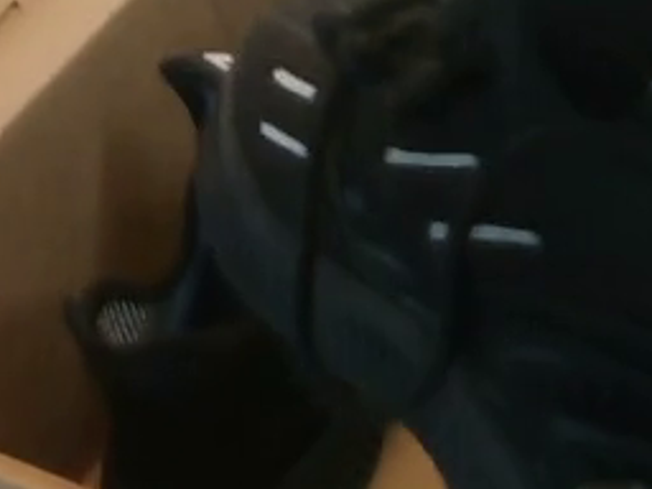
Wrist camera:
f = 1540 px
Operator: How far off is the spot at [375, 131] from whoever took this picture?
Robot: Roughly 242 millimeters.
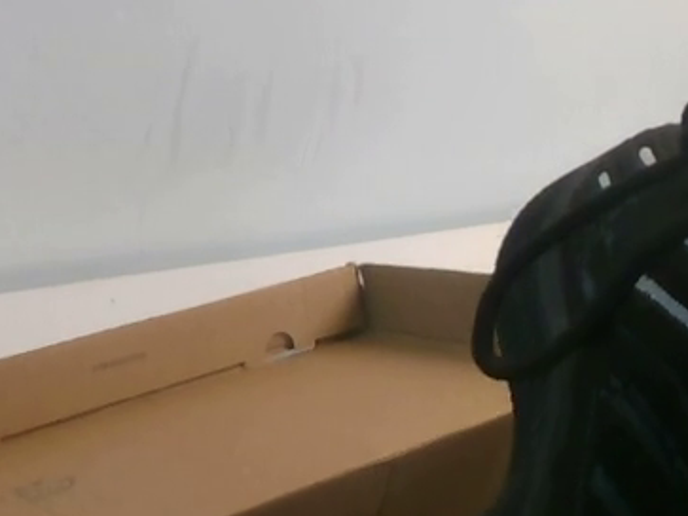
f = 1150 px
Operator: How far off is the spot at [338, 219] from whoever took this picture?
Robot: Roughly 821 millimeters.
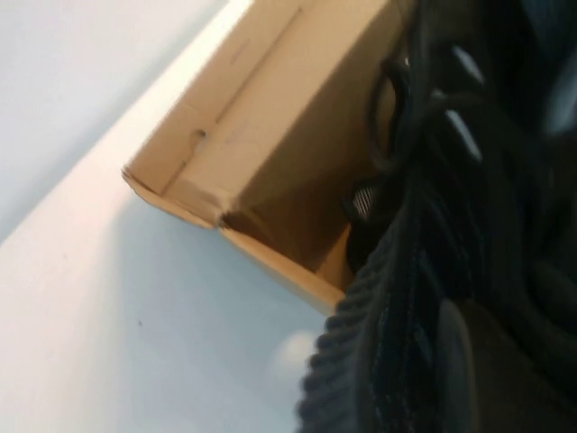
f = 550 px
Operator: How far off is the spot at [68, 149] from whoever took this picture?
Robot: Roughly 619 millimeters.
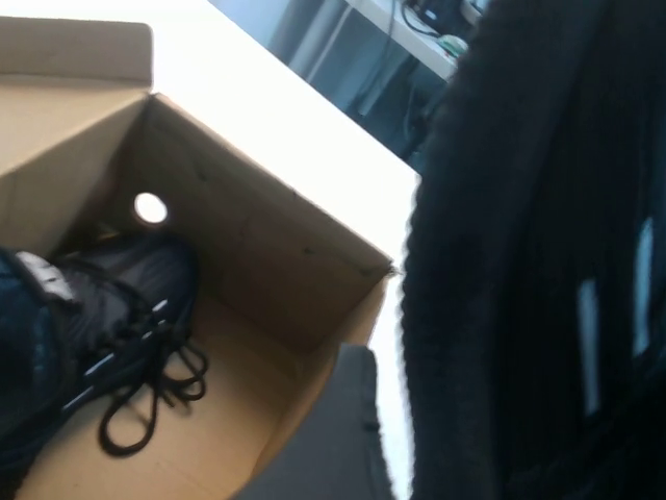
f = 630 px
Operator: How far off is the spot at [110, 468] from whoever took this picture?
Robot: Roughly 383 millimeters.
